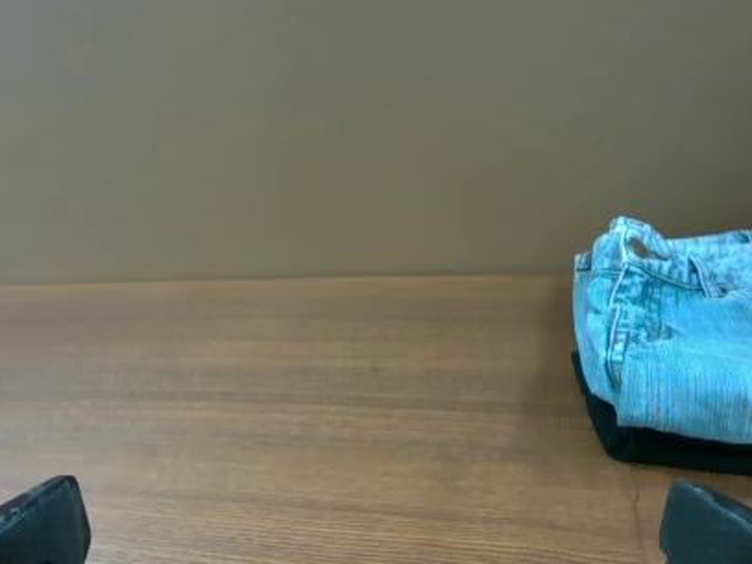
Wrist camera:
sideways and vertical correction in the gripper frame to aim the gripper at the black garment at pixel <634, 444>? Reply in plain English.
It's 14.6 cm right and 16.2 cm down in the gripper's frame.

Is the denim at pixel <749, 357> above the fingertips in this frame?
Yes.

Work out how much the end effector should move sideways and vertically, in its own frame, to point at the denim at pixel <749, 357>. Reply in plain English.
To center the denim at pixel <749, 357> on the tool axis, the gripper moves 19.7 cm right and 9.9 cm down.

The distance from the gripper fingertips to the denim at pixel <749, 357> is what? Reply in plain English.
approx 30.5 cm

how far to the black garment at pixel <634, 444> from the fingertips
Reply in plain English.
Something like 30.6 cm.

